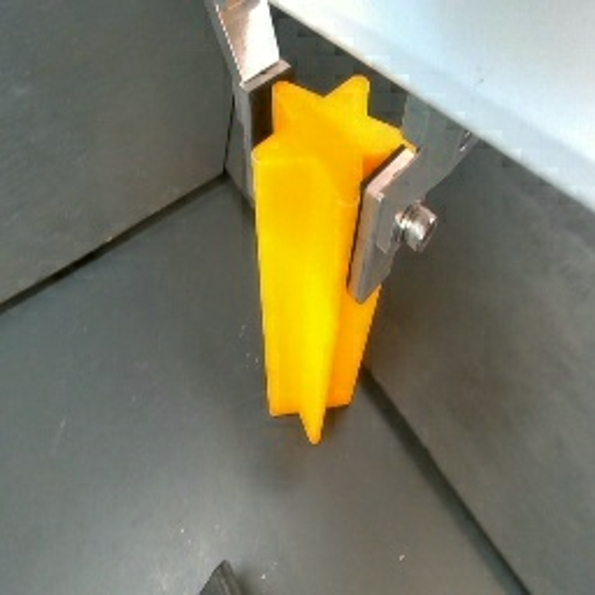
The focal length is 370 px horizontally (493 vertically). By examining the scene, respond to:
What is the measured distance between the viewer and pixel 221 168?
323 mm

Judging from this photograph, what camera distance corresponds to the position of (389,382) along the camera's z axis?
0.231 metres

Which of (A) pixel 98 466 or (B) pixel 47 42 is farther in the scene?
(B) pixel 47 42

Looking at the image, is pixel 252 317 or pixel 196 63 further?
pixel 196 63

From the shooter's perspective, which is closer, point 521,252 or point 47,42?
point 521,252

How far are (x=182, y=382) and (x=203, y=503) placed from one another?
0.062m

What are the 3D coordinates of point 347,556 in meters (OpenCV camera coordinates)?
(0.032, 0.107, 0.201)

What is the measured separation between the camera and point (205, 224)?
30.7cm

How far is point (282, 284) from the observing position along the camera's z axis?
16.4cm

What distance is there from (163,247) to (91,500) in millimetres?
147

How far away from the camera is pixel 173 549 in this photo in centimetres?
20.1

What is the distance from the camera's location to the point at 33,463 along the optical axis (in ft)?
0.718

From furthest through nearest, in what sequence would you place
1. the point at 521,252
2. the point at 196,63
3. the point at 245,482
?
the point at 196,63 → the point at 245,482 → the point at 521,252

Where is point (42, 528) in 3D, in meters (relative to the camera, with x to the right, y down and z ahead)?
(-0.140, 0.097, 0.204)

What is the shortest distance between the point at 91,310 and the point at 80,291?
0.69 inches

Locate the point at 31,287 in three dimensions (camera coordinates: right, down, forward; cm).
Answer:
(-19.2, -0.7, 26.7)

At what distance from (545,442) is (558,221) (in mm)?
86

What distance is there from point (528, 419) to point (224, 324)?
0.630 ft

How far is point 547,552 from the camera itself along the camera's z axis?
18.3 cm

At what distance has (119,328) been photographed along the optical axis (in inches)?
10.29

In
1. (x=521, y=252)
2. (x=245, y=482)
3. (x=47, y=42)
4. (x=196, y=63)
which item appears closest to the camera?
(x=521, y=252)

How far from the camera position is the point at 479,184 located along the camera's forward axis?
209 mm

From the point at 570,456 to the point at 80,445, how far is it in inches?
10.81
